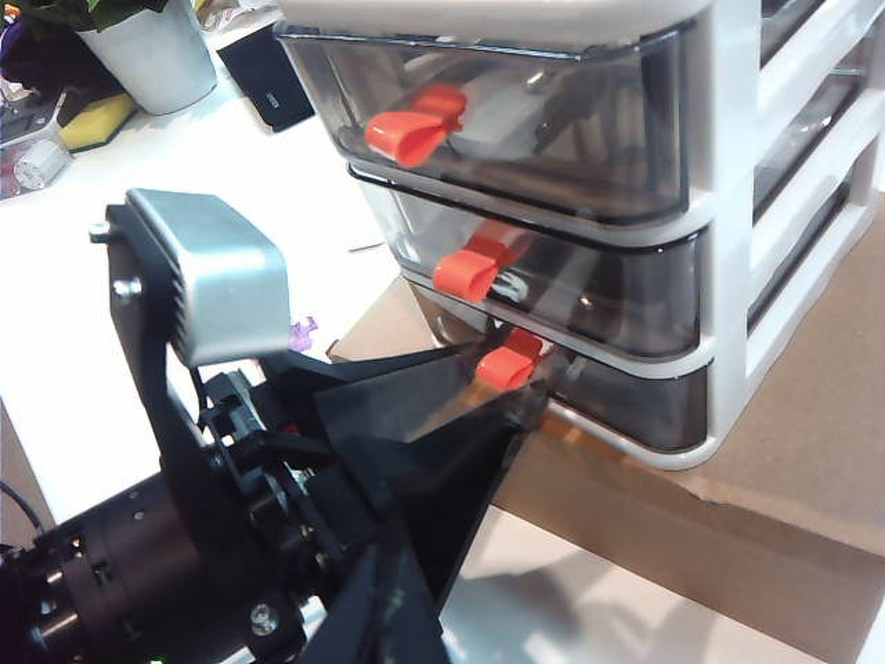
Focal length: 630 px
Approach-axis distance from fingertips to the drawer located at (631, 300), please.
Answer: 8.7 cm
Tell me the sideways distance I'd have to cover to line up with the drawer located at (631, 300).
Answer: 5.6 cm to the right
